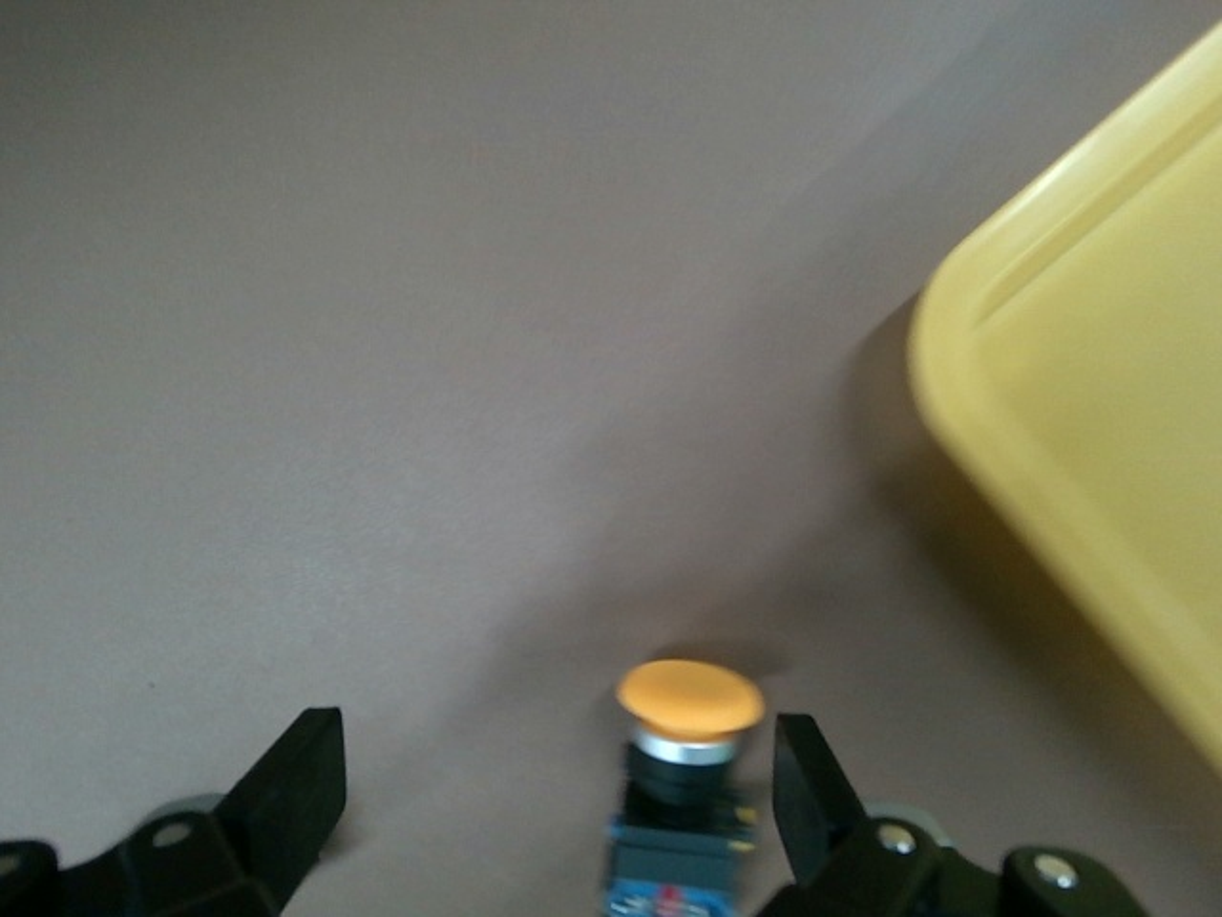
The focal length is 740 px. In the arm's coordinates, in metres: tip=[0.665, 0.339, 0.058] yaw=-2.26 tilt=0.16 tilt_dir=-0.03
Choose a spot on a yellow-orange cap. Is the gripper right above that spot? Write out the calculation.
Yellow-orange cap: at (690, 702)
Going straight down, the gripper lands at: (600, 654)
Offset right in the picture ≈ 0.028 m
Offset up in the picture ≈ -0.007 m
Picture right, in the arm's axes = (cos(yaw), sin(yaw)) = (cos(-2.26), sin(-2.26)) = (-0.636, -0.772)
Picture up, in the arm's axes = (-sin(yaw), cos(yaw)) = (0.772, -0.636)
Move = offset right * picture right + offset up * picture up = 0.028 * (-0.636, -0.772) + (-0.007) * (0.772, -0.636) = (-0.023, -0.017) m
Goal = tip + move = (0.665, 0.339) + (-0.023, -0.017) = (0.642, 0.322) m
Length of the move = sqrt((-0.023)^2 + (-0.017)^2) = 0.029 m
Lined up (within 0.02 m)? 0.029 >= 0.02, so no
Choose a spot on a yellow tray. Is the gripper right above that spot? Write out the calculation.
Yellow tray: at (1066, 342)
Going straight down, the gripper lands at: (600, 654)
Offset right in the picture ≈ 0.140 m
Offset up in the picture ≈ 0.093 m
Picture right, in the arm's axes = (cos(yaw), sin(yaw)) = (cos(-2.26), sin(-2.26)) = (-0.636, -0.772)
Picture up, in the arm's axes = (-sin(yaw), cos(yaw)) = (0.772, -0.636)
Move = offset right * picture right + offset up * picture up = 0.140 * (-0.636, -0.772) + 0.093 * (0.772, -0.636) = (-0.017, -0.167) m
Goal = tip + move = (0.665, 0.339) + (-0.017, -0.167) = (0.648, 0.172) m
Length of the move = sqrt((-0.017)^2 + (-0.167)^2) = 0.168 m
Lined up (within 0.02 m)? 0.168 >= 0.02, so no
